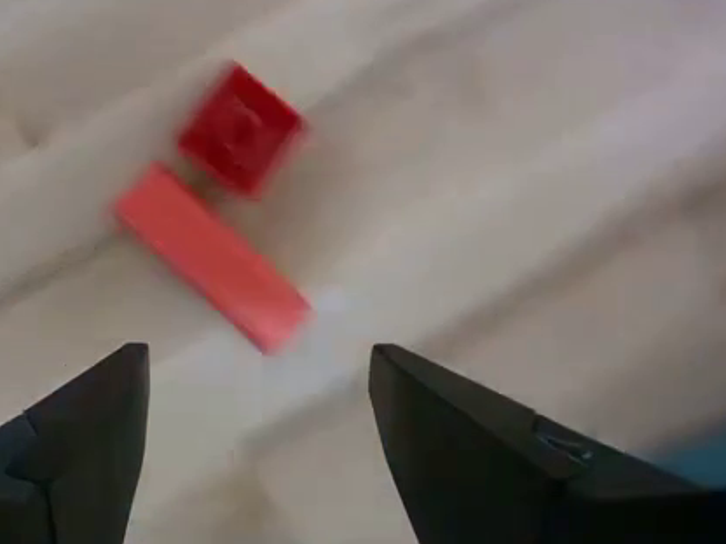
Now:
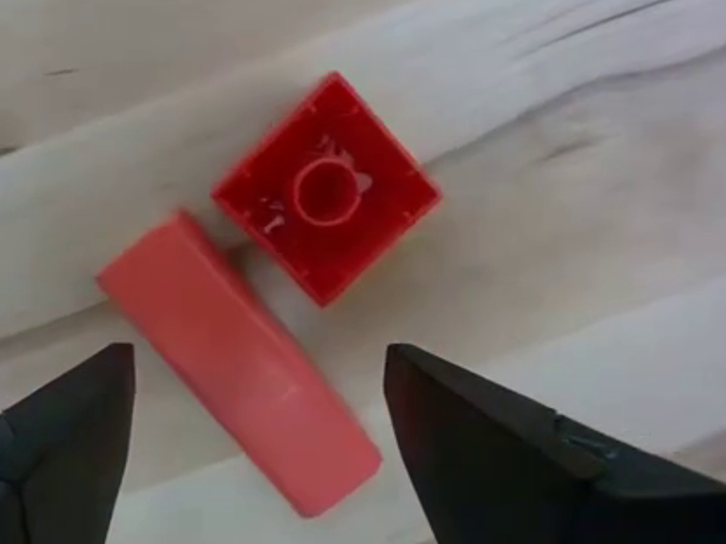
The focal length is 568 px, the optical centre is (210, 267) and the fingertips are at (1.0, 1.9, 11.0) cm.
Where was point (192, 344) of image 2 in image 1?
[177, 243]
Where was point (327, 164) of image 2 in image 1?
[240, 116]
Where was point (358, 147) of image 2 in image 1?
[256, 104]
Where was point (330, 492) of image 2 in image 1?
[280, 336]
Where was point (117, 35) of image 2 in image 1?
[103, 58]
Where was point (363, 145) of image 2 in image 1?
[259, 102]
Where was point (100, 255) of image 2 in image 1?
[109, 197]
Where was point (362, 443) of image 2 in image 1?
[293, 296]
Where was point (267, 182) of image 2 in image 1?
[206, 131]
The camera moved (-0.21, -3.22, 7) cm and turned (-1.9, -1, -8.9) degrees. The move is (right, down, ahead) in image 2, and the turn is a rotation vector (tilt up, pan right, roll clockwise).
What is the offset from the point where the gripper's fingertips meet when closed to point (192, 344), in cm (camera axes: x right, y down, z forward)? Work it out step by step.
In image 1: (177, 243)
Lens distortion: small
With the camera's turn undone = (177, 243) rotated by (1.9, 1, 8.9) degrees = (192, 220)
Shift in y = 220 - 344 = -124 px
Pixels from centre = 220 - 267 = -47 px
Depth = (focal length * move down - pixels from centre * move ahead) / shift = (568 * (-3.22) - (-47) * 7) / (-124) = (-1828.96 - (-329)) / (-124) = -1499.96 / (-124) = 12.1 cm
Right of the camera = (x - centre x) * depth / focal length = (192 - 210) * 12.1 / 568 = -0.4 cm
Down from the camera = (y - centre y) * depth / focal length = (344 - 267) * 12.1 / 568 = 1.6 cm
Offset = (right, down, depth) - fingertips = (-0.4, 1.6, 12.1) - (1.0, 1.9, 11.0) = (-1.4, -0.3, 1.1) cm
Between the fingers? maybe
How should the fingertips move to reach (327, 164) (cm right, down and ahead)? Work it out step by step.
In image 1: (240, 116)
Lens distortion: small
With the camera's turn undone = (240, 116) rotated by (1.9, 1, 8.9) degrees = (275, 103)
Shift in y = 103 - 164 = -61 px
Pixels from centre = 103 - 267 = -164 px
Depth = (focal length * move down - pixels from centre * move ahead) / shift = (568 * (-3.22) - (-164) * 7) / (-61) = (-1828.96 - (-1148)) / (-61) = -680.96 / (-61) = 11.2 cm
Right of the camera = (x - centre x) * depth / focal length = (327 - 210) * 11.2 / 568 = 2.3 cm
Down from the camera = (y - centre y) * depth / focal length = (164 - 267) * 11.2 / 568 = -2.0 cm
Offset = (right, down, depth) - fingertips = (2.3, -2.0, 11.2) - (1.0, 1.9, 11.0) = (1.3, -3.9, 0.2) cm
Between the fingers? no
